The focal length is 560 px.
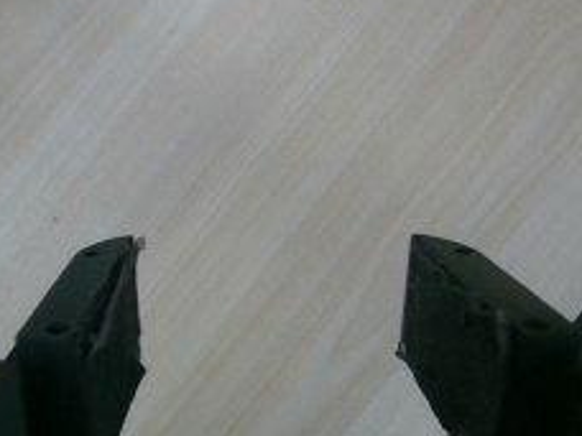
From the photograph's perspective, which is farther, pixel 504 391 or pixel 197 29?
pixel 197 29

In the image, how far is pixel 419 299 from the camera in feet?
0.326

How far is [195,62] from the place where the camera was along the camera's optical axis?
0.217 meters

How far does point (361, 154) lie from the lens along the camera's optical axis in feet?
0.731

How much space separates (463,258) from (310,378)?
0.135 m

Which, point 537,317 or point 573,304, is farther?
point 573,304

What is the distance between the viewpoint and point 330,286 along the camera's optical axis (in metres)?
0.218

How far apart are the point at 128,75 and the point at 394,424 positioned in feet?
0.563

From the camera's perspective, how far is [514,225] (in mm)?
229

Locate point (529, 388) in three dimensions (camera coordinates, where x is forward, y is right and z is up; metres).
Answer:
(0.073, 0.030, -0.022)

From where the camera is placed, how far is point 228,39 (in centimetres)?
21.9

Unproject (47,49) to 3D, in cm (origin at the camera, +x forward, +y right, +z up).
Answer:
(21.0, -9.6, 6.6)

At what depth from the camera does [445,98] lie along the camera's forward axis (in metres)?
0.228

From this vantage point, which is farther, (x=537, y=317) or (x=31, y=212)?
(x=31, y=212)

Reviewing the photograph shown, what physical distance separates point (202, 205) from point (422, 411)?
0.386 ft

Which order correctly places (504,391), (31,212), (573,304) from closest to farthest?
(504,391) → (31,212) → (573,304)

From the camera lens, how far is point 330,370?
21.7 centimetres

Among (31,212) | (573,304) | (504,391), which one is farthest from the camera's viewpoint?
(573,304)

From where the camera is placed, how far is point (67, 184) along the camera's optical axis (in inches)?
8.20

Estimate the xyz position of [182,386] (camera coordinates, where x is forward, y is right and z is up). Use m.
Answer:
(0.209, -0.042, -0.065)

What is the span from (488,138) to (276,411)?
136 mm

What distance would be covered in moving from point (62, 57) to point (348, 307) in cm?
14.9

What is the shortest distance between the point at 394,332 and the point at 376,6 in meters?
0.129
